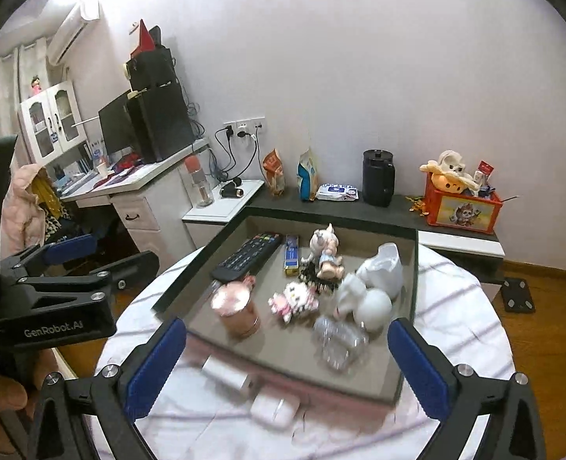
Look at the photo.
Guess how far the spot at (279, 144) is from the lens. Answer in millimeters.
1168 mm
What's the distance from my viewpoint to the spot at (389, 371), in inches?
7.9 in
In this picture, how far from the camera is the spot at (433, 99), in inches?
30.3 in
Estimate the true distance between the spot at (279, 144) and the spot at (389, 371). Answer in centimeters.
113.3 cm
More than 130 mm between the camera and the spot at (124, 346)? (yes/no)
yes
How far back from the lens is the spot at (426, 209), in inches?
36.5 in
